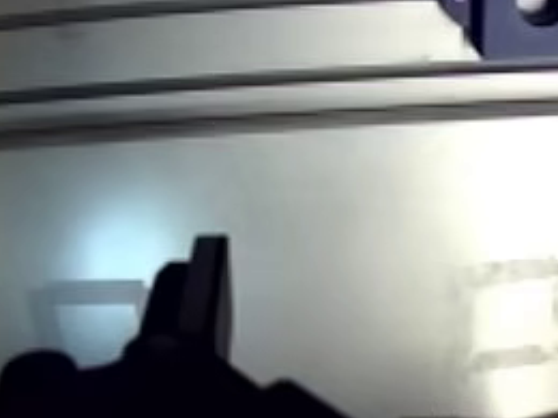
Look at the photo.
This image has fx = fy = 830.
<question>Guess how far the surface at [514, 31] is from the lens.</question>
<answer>18.3 inches</answer>
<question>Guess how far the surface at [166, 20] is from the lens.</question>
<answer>19.1 inches</answer>
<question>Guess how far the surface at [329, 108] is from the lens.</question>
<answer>20.3 inches</answer>
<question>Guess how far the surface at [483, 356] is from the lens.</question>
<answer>23.6 inches</answer>
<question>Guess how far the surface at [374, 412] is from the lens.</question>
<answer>24.6 inches</answer>
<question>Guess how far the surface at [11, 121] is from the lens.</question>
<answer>20.4 inches</answer>
